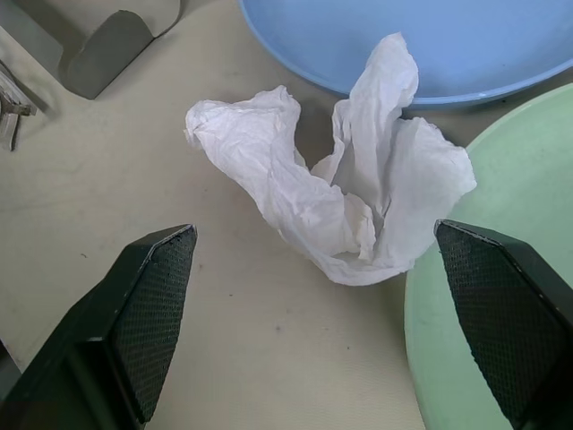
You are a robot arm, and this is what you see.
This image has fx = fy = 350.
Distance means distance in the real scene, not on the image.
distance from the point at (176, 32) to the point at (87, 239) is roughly 141 millimetres
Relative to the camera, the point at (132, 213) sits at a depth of 192 millimetres.
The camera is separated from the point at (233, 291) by 166 millimetres.
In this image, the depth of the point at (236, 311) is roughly 162 millimetres.
